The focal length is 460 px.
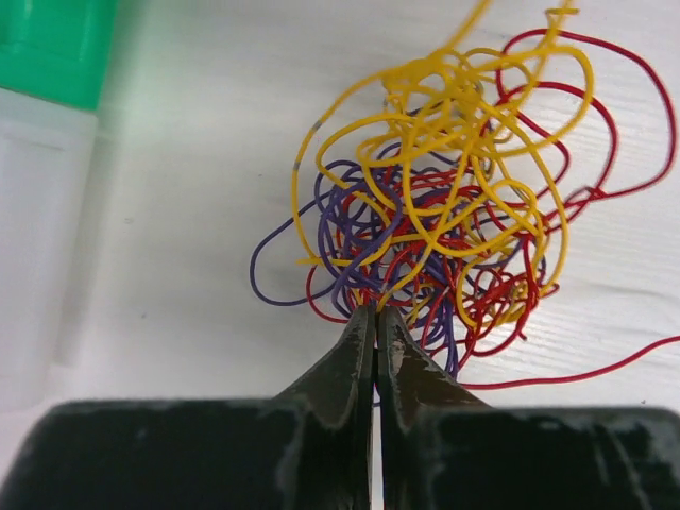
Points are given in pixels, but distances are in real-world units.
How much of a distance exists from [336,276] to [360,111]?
0.238 ft

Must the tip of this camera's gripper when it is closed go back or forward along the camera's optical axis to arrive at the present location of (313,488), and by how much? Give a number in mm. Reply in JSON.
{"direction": "back", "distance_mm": 109}

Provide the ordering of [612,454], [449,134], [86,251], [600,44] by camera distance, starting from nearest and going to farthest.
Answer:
[612,454] → [449,134] → [600,44] → [86,251]

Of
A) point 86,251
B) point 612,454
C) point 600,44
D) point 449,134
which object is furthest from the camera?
point 86,251

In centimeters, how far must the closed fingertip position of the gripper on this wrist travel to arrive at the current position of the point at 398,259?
3.1

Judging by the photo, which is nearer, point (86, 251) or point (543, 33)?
point (543, 33)

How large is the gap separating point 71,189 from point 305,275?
97 mm

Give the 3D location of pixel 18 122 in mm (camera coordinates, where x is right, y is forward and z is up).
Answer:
(-110, 168, 46)

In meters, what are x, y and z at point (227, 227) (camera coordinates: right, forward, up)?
(-0.049, 0.210, 0.012)

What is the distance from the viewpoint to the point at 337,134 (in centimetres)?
20.0

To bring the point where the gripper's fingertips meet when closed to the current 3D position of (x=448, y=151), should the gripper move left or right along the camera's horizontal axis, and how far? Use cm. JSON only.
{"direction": "right", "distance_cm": 3.4}

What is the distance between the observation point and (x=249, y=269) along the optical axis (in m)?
0.211

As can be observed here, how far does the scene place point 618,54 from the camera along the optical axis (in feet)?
0.611

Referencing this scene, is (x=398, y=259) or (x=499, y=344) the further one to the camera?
(x=499, y=344)

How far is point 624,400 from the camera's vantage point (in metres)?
0.201

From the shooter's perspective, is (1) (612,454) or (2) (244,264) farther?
(2) (244,264)

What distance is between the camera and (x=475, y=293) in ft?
0.625

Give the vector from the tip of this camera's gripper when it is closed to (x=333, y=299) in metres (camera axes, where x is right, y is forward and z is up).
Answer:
(-0.015, 0.050, 0.000)

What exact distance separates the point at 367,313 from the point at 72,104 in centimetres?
13.5

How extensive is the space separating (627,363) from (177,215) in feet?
0.708

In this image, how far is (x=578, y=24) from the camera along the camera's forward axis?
18.7cm

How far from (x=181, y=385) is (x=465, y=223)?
149 millimetres

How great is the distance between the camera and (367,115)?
0.199 meters

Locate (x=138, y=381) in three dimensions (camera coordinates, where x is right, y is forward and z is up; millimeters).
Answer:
(-93, 221, -59)

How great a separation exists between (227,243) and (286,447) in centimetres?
18.5

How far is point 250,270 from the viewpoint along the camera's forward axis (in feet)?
0.692

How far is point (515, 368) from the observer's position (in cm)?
20.4
